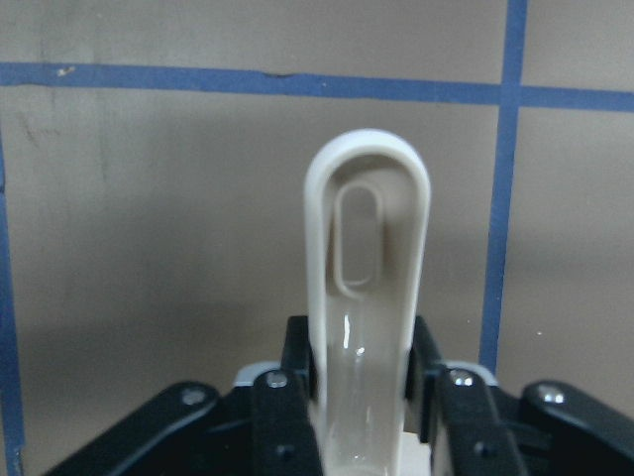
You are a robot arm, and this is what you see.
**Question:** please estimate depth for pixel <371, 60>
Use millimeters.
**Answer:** Depth: 209 millimeters.

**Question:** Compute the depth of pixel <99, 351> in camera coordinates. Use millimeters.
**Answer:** That's 216 millimeters.

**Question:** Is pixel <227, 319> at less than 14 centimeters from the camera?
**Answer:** no

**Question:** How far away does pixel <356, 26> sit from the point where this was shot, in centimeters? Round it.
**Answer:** About 21 centimeters.

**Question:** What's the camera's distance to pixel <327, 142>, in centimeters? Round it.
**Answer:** It's roughly 21 centimeters from the lens.

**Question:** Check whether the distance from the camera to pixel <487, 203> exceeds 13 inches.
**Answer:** no

